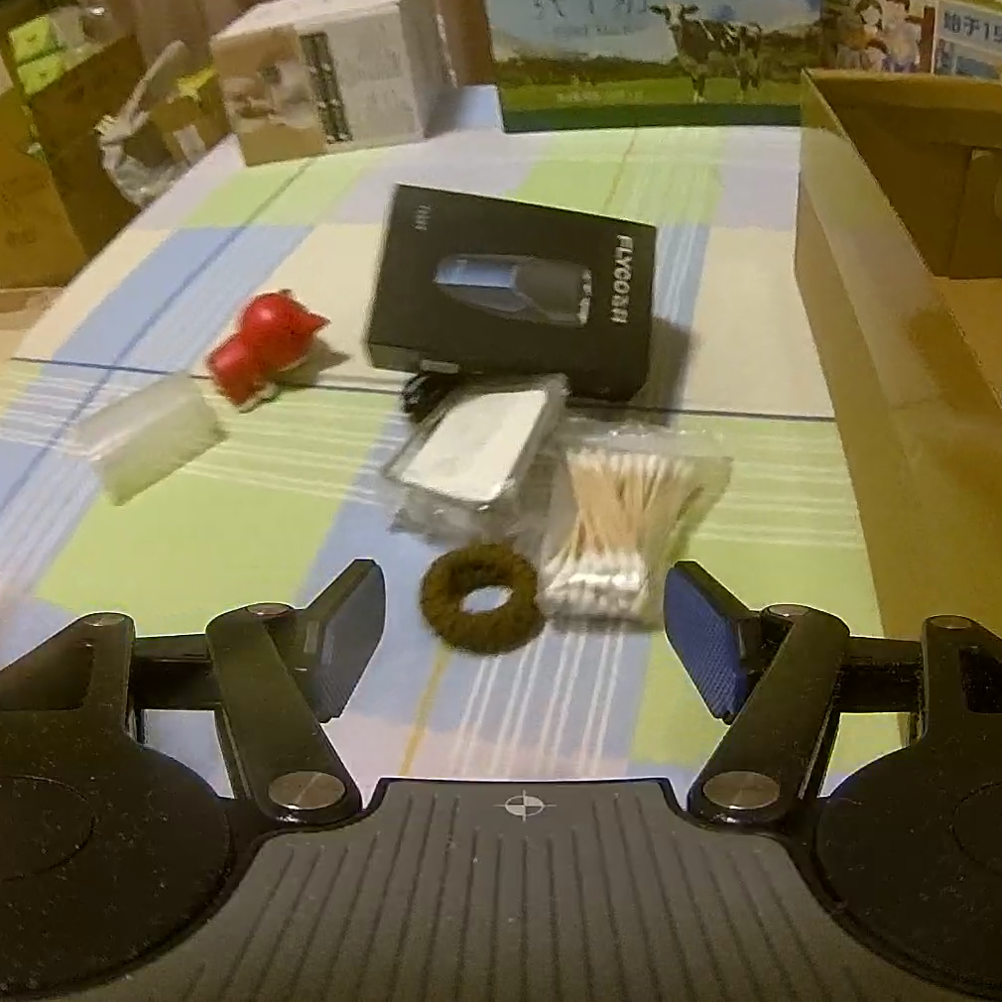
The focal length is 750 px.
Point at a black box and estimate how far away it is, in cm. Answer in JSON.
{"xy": [483, 283], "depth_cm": 32.3}
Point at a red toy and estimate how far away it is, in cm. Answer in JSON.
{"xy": [274, 336], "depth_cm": 38.7}
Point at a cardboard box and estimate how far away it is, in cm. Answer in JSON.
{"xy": [626, 5], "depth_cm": 52.3}
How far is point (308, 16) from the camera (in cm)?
56.2
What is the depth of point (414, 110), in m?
0.61
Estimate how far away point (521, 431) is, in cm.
29.6
